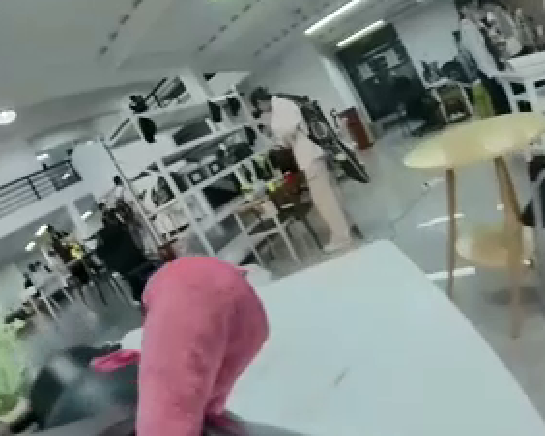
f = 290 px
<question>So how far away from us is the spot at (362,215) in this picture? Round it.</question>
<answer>321 cm.</answer>
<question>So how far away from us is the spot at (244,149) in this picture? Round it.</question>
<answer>398 cm.</answer>
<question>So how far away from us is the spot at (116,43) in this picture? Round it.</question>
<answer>278 cm.</answer>
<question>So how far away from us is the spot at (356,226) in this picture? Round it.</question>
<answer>293 cm.</answer>
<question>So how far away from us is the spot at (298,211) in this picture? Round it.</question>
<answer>282 cm.</answer>
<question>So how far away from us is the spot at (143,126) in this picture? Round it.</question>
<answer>243 cm.</answer>
